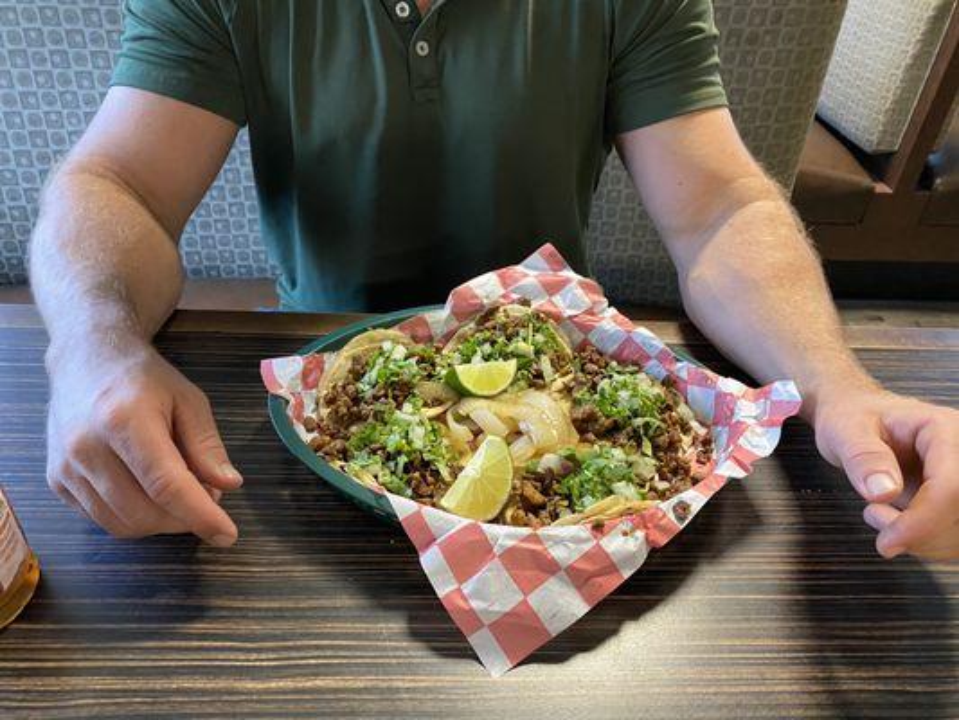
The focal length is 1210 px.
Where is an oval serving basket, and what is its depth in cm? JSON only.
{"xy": [317, 461], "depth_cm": 82.3}
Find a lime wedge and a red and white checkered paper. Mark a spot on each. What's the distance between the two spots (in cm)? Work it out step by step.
Lime wedge: pixel (483, 483), depth ≈ 80.5 cm
Red and white checkered paper: pixel (558, 558), depth ≈ 74.9 cm
Gap across the image ≈ 6.2 cm
Depth gap = 80.5 - 74.9 = 5.6 cm
Distance = sqrt(gap across the image^2 + depth gap^2) = sqrt(6.2^2 + 5.6^2) = 8.4 cm
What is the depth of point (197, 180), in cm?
106.2
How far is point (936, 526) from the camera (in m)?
0.745
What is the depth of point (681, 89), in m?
1.085
